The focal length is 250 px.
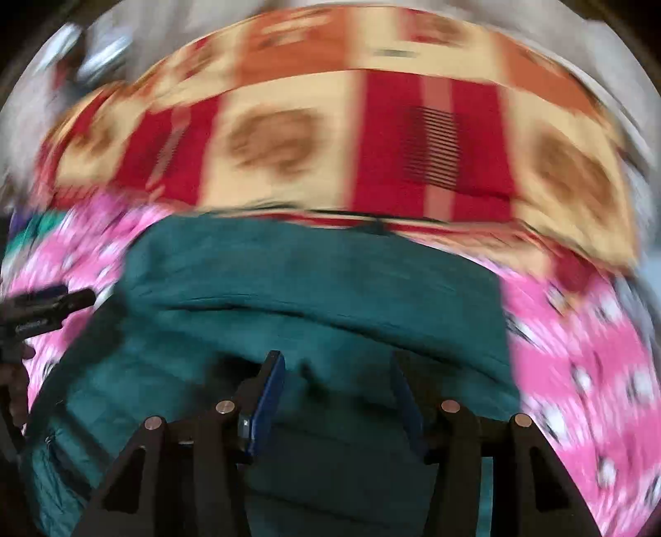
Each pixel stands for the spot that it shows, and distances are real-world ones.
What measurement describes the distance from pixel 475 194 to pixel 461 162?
5.3 centimetres

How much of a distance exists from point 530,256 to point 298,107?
0.44 m

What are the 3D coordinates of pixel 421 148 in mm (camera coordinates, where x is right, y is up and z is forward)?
(129, 211, 316)

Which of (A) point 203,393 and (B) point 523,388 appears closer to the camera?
(A) point 203,393

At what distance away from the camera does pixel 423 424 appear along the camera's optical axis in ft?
0.22

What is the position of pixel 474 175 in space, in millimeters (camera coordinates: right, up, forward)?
(207, 172, 303)

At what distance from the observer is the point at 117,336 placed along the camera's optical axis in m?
0.18

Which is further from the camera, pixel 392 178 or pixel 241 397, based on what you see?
pixel 392 178

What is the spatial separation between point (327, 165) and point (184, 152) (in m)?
0.32

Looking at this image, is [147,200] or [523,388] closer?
[523,388]

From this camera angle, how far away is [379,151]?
33.1cm

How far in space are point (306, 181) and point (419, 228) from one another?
0.18 meters

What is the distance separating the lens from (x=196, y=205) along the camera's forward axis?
1.361ft

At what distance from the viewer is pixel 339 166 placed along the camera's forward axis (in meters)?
0.35

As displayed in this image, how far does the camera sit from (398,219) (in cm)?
34.8

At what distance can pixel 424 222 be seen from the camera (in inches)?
13.42

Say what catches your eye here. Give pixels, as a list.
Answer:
- teal jacket (314, 285)

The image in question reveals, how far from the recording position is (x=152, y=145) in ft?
1.31
